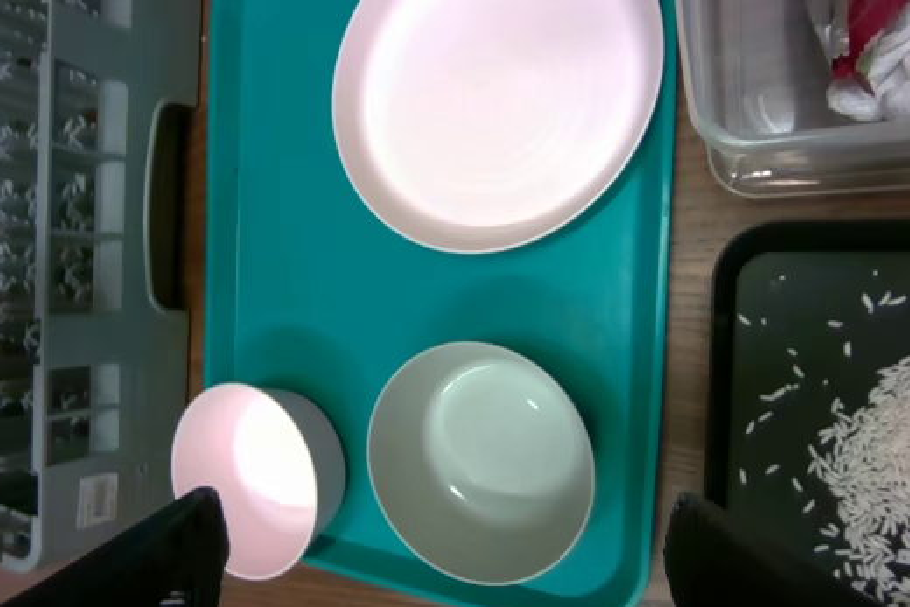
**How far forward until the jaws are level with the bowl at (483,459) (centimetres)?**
About 18.5 centimeters

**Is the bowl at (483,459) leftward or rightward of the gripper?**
Right

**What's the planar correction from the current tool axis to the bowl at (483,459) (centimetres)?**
Right 2.2 centimeters / down 13.7 centimeters

